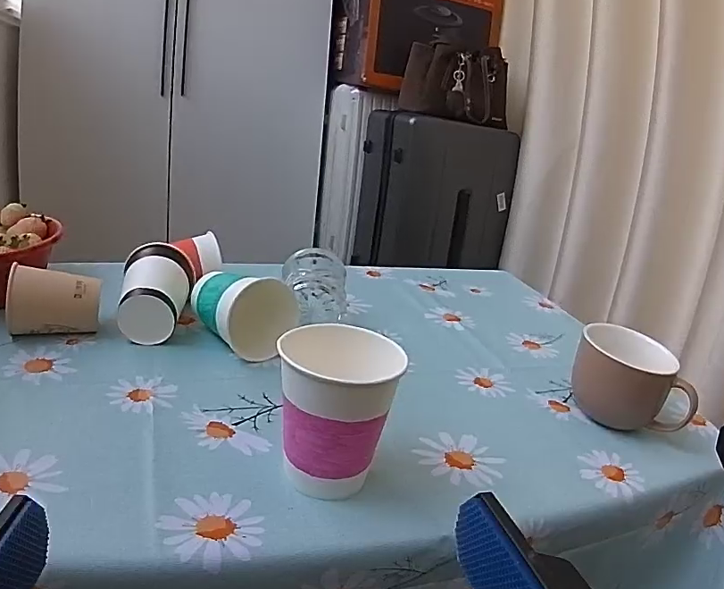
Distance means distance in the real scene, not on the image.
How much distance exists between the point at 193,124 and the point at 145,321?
136.3cm

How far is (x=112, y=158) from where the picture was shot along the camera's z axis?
1.60 metres

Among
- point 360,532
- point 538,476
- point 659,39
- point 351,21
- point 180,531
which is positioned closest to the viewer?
point 180,531

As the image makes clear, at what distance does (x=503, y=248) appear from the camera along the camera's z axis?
61.67 inches

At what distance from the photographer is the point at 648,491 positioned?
374mm

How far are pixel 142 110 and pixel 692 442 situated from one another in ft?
5.49

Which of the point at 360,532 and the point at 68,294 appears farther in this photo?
the point at 68,294

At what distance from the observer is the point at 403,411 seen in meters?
0.44

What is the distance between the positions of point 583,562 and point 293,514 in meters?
0.24

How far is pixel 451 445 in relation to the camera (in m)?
0.40

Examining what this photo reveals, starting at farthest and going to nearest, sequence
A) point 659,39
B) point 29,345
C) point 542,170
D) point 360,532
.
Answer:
point 542,170 → point 659,39 → point 29,345 → point 360,532

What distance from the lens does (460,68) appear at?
139.8 centimetres

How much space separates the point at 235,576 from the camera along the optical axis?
0.854 ft

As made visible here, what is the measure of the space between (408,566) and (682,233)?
1.03 metres

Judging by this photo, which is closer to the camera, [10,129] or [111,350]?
[111,350]

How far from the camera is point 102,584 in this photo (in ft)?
0.77

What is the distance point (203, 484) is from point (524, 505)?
213 millimetres

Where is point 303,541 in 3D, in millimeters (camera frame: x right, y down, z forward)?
(-30, 137, 285)

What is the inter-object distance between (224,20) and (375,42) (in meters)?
0.49

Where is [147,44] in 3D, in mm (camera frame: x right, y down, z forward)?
(-629, -803, 1511)

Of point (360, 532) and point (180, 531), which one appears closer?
point (180, 531)

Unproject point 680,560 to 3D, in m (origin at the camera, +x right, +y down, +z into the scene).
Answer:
(0.333, 0.246, 0.438)

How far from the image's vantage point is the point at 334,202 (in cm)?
180.5
